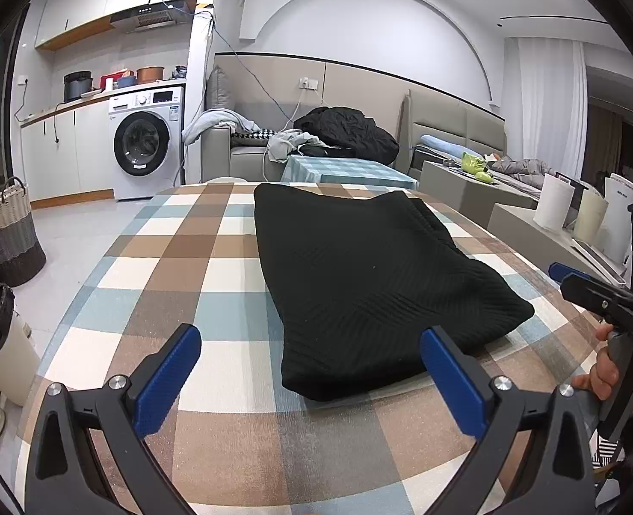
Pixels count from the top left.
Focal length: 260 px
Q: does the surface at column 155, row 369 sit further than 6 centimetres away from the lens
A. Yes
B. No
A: A
